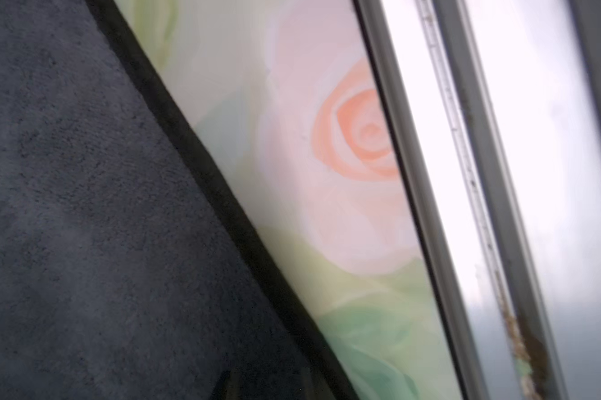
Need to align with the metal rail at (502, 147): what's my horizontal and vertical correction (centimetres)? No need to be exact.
Right 6 cm; up 6 cm

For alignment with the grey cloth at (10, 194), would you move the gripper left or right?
Left

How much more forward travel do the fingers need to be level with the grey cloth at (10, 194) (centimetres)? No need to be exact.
About 5 cm

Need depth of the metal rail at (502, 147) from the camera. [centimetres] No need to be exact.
About 8 cm

